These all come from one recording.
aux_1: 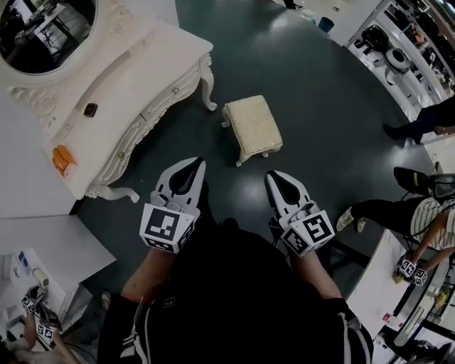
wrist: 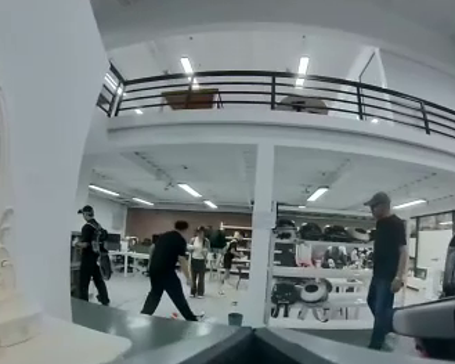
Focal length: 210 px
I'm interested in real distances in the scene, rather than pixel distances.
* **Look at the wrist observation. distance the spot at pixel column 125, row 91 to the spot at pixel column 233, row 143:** 220 centimetres.
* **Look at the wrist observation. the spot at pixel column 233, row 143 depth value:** 274 centimetres.
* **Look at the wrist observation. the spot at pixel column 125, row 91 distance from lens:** 342 centimetres.
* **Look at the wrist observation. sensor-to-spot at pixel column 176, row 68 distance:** 593 centimetres.
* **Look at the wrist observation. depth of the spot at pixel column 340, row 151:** 256 centimetres.
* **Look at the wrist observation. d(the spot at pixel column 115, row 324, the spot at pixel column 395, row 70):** 605 centimetres.
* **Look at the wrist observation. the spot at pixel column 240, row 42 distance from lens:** 507 centimetres.
